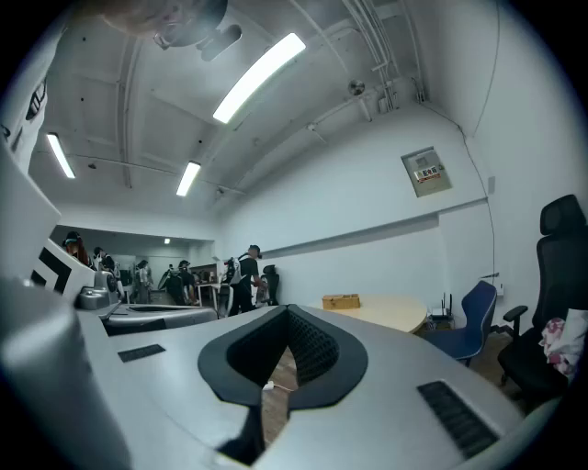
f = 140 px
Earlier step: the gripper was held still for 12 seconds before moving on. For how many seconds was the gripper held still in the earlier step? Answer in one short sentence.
The gripper was held still for 12 seconds.

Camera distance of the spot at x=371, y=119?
approx. 1.47 metres

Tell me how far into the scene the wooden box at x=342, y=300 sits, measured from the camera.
approx. 1.01 metres

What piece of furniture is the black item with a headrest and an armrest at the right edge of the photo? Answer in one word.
Chair

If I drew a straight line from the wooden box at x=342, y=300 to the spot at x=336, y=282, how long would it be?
approx. 0.87 metres

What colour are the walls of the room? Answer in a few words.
White

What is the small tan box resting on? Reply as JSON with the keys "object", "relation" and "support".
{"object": "small tan box", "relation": "on", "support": "table"}

